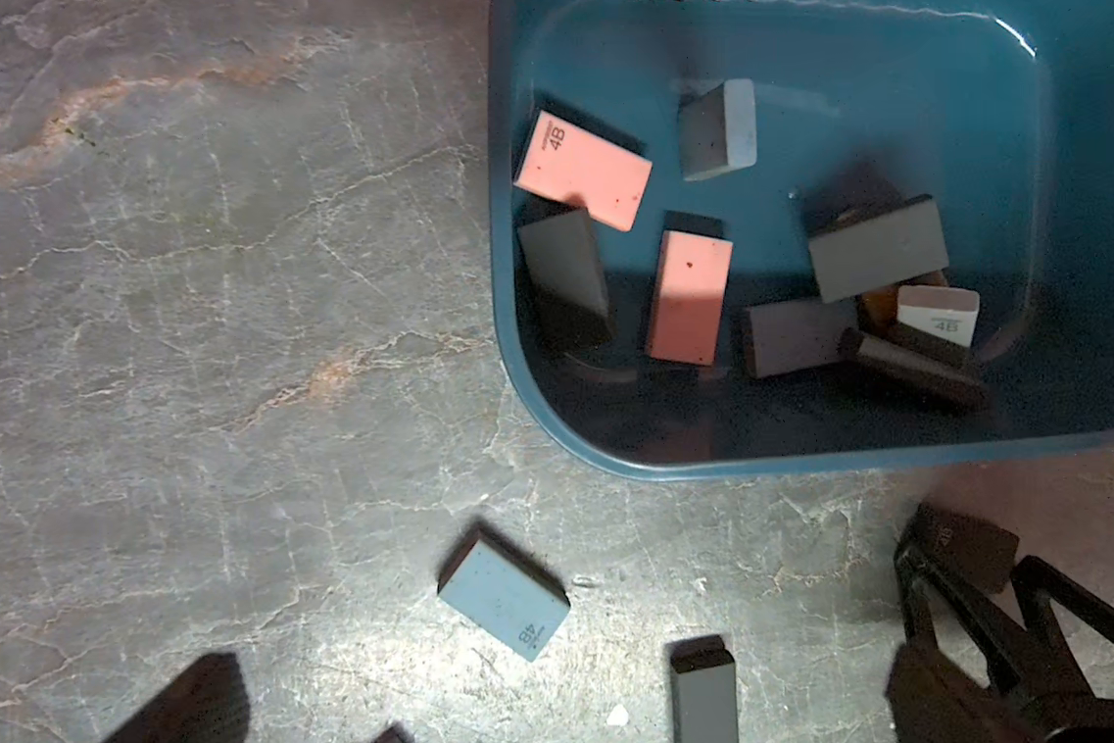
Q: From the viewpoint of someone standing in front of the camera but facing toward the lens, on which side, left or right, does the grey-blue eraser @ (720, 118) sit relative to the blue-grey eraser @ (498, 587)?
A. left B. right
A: A. left
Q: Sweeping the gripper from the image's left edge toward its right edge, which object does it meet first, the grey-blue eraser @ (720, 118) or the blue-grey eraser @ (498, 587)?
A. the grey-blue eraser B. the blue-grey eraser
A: B. the blue-grey eraser
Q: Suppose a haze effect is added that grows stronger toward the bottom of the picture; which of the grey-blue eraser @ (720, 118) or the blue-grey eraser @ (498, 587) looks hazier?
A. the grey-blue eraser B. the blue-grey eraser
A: B. the blue-grey eraser
